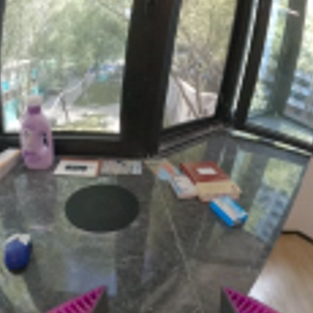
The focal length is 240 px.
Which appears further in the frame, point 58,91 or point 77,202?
point 58,91

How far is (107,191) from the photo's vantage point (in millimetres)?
733

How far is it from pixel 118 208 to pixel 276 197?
1.961 feet

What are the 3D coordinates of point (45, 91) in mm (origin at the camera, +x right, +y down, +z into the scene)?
(-430, -273, 837)

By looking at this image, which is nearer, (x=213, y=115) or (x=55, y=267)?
(x=55, y=267)

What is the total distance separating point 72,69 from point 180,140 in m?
0.598

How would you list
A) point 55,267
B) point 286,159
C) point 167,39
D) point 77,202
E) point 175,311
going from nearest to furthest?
point 175,311 < point 55,267 < point 77,202 < point 167,39 < point 286,159

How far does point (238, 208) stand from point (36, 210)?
1.988 ft

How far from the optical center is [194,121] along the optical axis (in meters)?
1.269

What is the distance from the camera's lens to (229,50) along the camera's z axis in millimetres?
1269

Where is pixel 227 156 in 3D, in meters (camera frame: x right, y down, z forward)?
(0.332, -0.008, 1.095)

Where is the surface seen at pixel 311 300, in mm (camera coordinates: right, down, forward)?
(1165, 1002, 1233)

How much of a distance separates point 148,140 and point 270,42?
0.989 meters

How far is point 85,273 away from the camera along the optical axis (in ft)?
1.484

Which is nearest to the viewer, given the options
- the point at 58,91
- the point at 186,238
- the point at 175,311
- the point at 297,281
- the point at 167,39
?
the point at 175,311

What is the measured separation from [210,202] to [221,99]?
2.896 feet

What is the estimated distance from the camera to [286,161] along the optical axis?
1.181 m

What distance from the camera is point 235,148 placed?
120.9 cm

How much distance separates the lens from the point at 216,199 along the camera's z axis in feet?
2.361

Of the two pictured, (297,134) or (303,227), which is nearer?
(297,134)

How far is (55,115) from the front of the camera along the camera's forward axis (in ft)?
2.915

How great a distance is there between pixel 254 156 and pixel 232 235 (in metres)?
0.657

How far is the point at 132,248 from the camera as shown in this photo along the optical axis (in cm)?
53.7
